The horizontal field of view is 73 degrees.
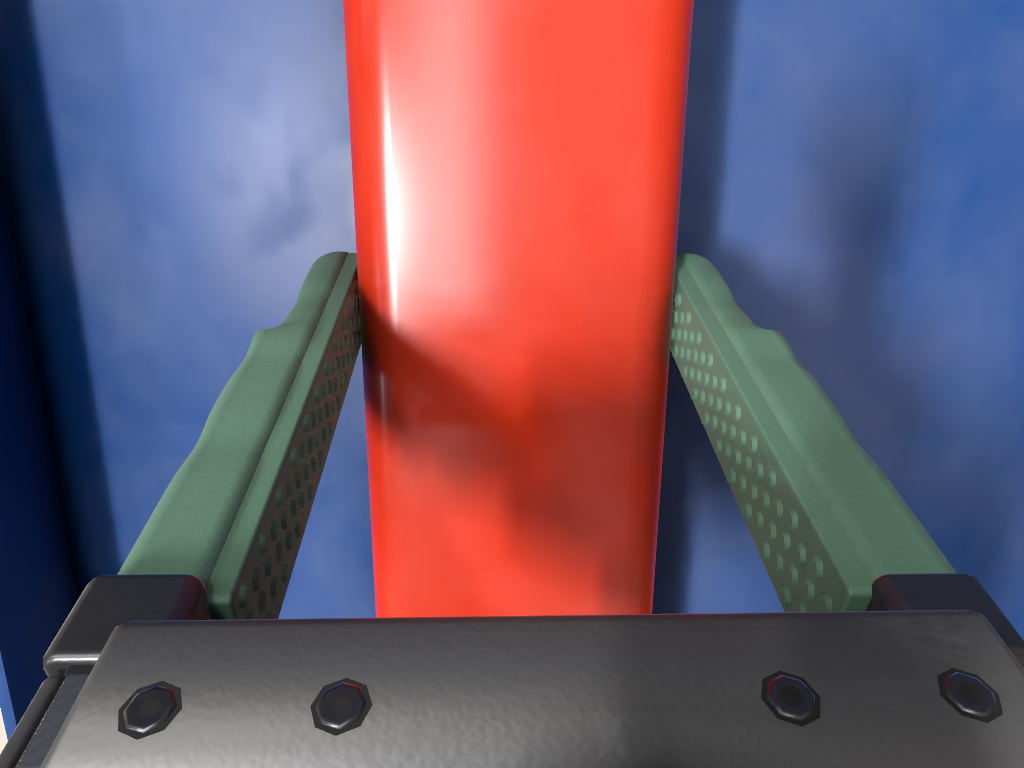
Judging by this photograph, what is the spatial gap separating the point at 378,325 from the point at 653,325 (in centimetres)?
5.8

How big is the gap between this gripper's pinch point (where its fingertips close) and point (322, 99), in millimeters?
80

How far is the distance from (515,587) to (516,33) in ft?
0.39

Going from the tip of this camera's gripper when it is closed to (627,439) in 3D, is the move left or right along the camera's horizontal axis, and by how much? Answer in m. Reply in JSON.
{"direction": "right", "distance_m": 0.025}

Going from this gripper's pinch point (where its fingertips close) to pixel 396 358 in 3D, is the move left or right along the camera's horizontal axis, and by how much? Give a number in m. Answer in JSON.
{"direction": "left", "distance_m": 0.025}

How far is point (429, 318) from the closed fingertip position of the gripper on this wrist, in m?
0.03

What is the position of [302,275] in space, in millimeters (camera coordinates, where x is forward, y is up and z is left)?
(203, 32, 62)

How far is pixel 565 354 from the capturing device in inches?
5.80

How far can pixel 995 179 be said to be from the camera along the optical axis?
0.660 ft

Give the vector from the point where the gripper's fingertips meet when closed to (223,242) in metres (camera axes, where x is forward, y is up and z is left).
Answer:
(0.033, 0.017, 0.084)

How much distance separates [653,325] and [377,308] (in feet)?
0.19

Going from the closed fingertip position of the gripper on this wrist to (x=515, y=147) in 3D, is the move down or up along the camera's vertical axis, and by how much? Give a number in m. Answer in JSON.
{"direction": "up", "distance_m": 0.023}

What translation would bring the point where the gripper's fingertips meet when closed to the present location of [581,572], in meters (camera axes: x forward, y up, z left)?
(-0.005, -0.068, -0.016)

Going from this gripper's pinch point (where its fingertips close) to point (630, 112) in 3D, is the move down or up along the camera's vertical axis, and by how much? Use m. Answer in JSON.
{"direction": "up", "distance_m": 0.029}

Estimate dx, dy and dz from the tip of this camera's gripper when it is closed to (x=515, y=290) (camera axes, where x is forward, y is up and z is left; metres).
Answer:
(-0.023, -0.004, 0.000)

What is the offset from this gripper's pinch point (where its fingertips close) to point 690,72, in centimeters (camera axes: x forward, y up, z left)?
(2.4, 6.3, -4.9)

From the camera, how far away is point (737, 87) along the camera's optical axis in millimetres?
192

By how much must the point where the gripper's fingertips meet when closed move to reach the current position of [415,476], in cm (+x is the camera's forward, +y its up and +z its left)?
(-1.3, -4.5, 2.2)

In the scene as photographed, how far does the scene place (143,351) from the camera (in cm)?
20.7

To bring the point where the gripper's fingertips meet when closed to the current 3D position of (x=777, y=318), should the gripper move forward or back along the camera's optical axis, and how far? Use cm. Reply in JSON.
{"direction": "forward", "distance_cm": 4.4}
